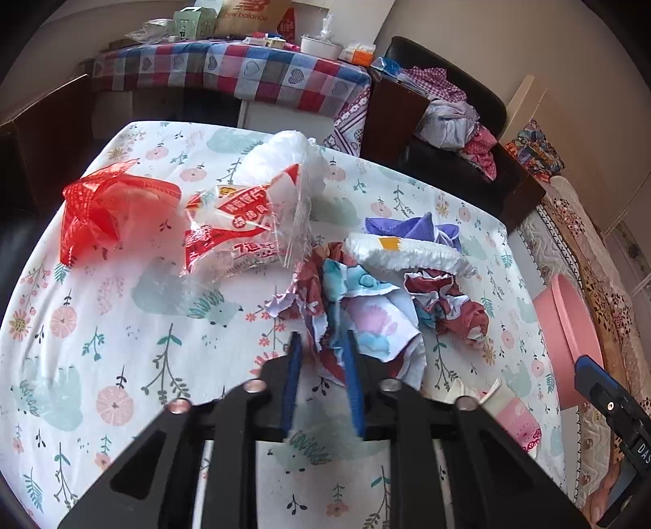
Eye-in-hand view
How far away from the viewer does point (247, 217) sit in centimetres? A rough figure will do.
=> roughly 12 centimetres
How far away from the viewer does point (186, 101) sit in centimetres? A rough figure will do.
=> roughly 100 centimetres
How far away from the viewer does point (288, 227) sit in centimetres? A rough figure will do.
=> roughly 13 centimetres
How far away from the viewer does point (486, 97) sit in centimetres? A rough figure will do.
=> roughly 91 centimetres
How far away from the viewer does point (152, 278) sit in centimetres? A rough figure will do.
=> roughly 12 centimetres
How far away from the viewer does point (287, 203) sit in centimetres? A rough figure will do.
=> roughly 12 centimetres
